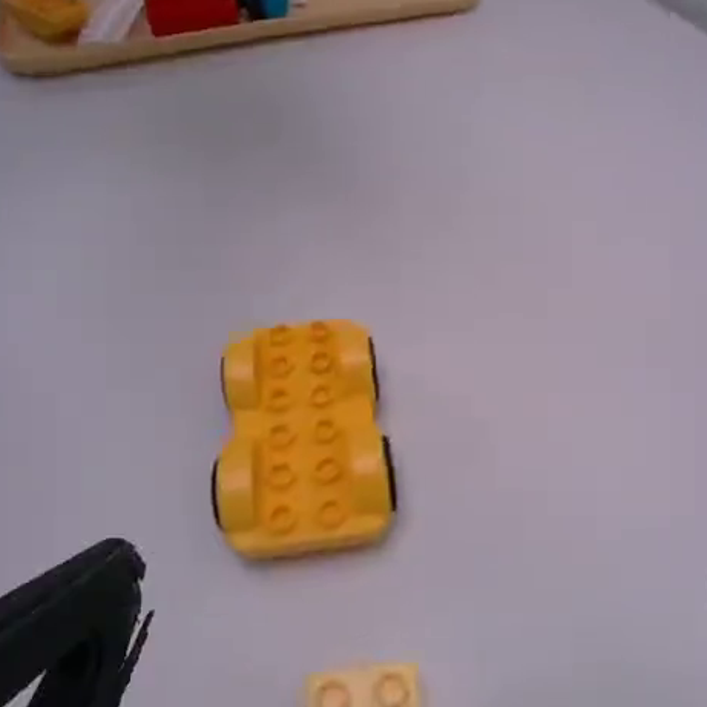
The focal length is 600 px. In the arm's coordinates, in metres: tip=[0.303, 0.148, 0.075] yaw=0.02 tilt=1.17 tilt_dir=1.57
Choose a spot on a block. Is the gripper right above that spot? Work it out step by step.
Block: pixel (365, 689)
Where the gripper would land: (418, 702)
Error right in the picture ≈ -0.016 m
Error up in the picture ≈ 0.003 m
Picture right, in the arm's axes = (cos(yaw), sin(yaw)) = (cos(0.02), sin(0.02)) = (1.000, 0.020)
Picture up, in the arm's axes = (-sin(yaw), cos(yaw)) = (-0.020, 1.000)
Move = error right × picture right + error up × picture up = -0.016 × (1.000, 0.020) + 0.003 × (-0.020, 1.000) = (-0.016, 0.003) m
Target = tip + move = (0.303, 0.148) + (-0.016, 0.003) = (0.287, 0.151) m
Distance to move = √((-0.016)² + 0.003²) = 0.016 m
Lined up (within 0.02 m)? 0.016 < 0.02, so yes
